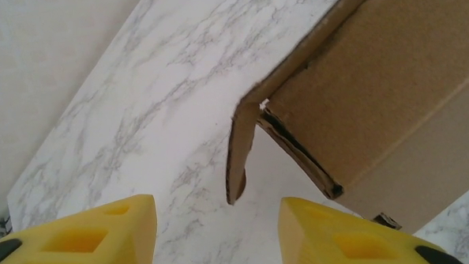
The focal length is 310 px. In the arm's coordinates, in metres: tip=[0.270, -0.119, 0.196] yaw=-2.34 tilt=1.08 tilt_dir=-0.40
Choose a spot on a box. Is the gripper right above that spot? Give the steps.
Box: pixel (366, 107)
Spot straight below the gripper: (357, 245)
Error right in the image ≈ 0.044 m
Error up in the image ≈ 0.035 m
Image right, in the arm's axes = (cos(yaw), sin(yaw)) = (cos(-2.34), sin(-2.34)) = (-0.696, -0.718)
Image up, in the arm's axes = (-sin(yaw), cos(yaw)) = (0.718, -0.696)
Move = error right × image right + error up × image up = 0.044 × (-0.696, -0.718) + 0.035 × (0.718, -0.696) = (-0.005, -0.056) m
New position = tip + move = (0.270, -0.119) + (-0.005, -0.056) = (0.265, -0.175) m
Length of the move = √((-0.005)² + (-0.056)²) = 0.056 m
Lined up (within 0.02 m)? 0.056 ≥ 0.02, so no
